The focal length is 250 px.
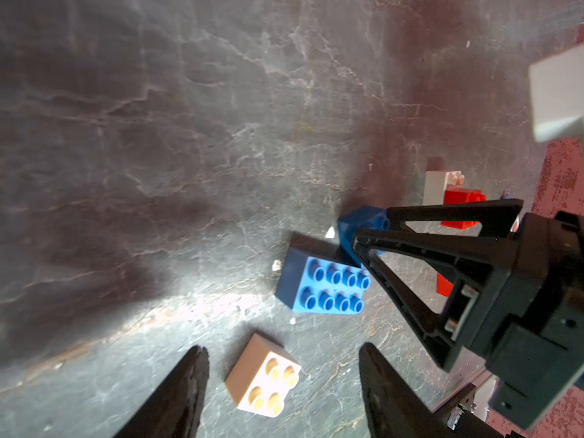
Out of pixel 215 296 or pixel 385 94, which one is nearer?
pixel 215 296

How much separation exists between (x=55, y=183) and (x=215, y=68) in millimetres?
78

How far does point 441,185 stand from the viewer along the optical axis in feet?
0.78

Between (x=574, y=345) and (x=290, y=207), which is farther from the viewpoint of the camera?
(x=290, y=207)

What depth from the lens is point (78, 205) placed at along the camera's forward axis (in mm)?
91

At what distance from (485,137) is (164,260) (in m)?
0.39

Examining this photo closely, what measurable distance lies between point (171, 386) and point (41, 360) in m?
0.06

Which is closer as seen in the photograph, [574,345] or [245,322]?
[574,345]

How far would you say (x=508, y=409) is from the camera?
10.8cm

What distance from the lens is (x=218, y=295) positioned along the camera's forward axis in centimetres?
13.3

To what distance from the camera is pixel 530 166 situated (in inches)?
19.02

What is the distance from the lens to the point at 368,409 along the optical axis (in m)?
0.09

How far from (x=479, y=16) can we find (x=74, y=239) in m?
0.38

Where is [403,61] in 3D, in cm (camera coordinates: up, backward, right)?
(11.5, -19.6, 8.7)

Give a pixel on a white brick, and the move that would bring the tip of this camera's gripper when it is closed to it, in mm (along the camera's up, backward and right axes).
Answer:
(264, 375), offset (-32, -43, -12)

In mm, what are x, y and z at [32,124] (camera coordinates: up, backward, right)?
(30, -80, -88)

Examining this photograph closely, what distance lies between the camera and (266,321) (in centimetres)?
15.7

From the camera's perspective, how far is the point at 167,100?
103 mm
